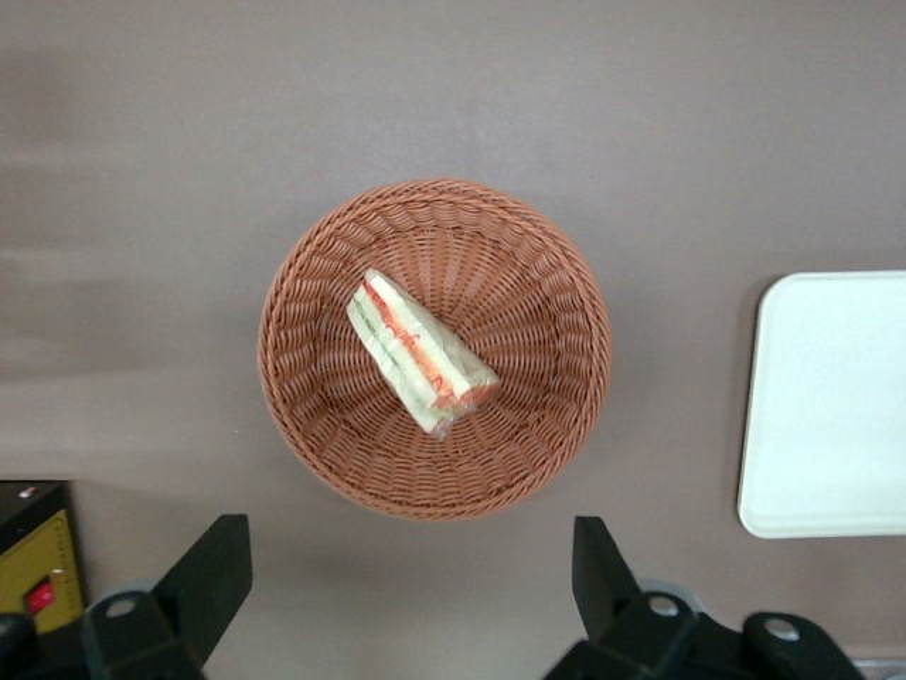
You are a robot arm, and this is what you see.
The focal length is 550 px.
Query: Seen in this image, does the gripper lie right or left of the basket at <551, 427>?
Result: left
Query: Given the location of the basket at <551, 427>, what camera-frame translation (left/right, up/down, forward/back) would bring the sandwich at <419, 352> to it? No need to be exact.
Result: right by 11 cm, then down by 7 cm, then forward by 8 cm
